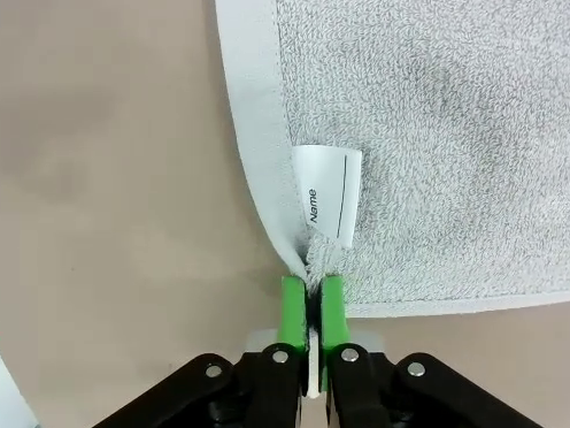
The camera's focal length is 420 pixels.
Q: Depth to the spot at (x=79, y=108), please. In cm, please. Number only.
A: 14.0
Q: For this image, determine the depth of the spot at (x=194, y=178). In cm, please. Number only.
A: 14.9
Q: Where along the depth axis is the white tag near (x=329, y=193), counting from the camera? In cm, please. Number only.
A: 14.4
Q: Is the spot at (x=378, y=165) at less than 8 cm from the camera? Answer yes or no.
A: No
Q: Which one's further back, the spot at (x=95, y=249) or the spot at (x=283, y=413)?
A: spot at (x=95, y=249)
Q: does the camera sit more than 8 cm from the spot at (x=97, y=65)
Answer yes or no.
A: Yes
Q: Checking: how far is the spot at (x=21, y=303) from my camera right now? In cm, please. Number only.
A: 18.6
